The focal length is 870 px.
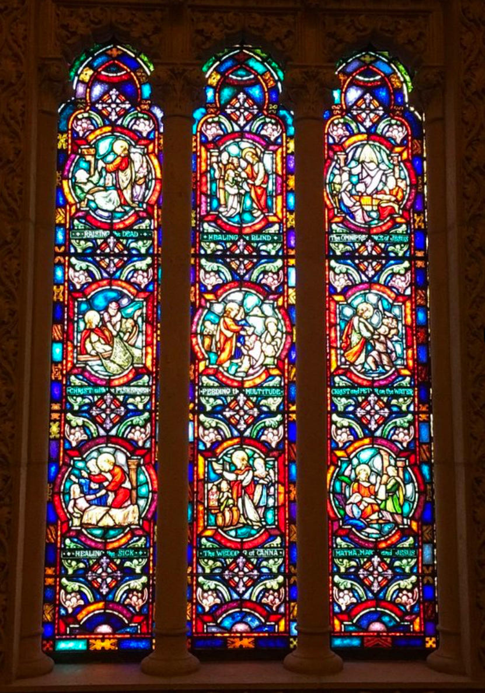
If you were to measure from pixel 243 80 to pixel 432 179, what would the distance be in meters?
1.35

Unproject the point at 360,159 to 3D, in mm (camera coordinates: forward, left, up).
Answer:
(5441, -744, 1174)

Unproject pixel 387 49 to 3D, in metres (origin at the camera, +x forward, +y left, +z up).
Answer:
(5.44, -0.91, 1.87)

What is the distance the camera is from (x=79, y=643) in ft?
16.2

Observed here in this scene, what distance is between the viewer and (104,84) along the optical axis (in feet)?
17.9

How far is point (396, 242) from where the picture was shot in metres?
5.37

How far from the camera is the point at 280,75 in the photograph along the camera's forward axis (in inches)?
215

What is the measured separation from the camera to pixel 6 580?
15.2 ft

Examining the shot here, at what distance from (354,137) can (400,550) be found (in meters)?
2.55

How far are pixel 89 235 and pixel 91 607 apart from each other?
220 centimetres

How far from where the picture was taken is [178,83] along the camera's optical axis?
5184 millimetres

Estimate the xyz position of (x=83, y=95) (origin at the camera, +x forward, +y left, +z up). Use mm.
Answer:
(5430, 998, 1574)

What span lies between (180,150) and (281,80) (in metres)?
0.85

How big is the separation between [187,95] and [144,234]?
87cm

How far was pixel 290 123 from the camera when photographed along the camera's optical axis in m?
5.45

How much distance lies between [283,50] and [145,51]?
2.75 feet

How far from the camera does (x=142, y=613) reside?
4.98m

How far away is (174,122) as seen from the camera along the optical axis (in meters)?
5.17
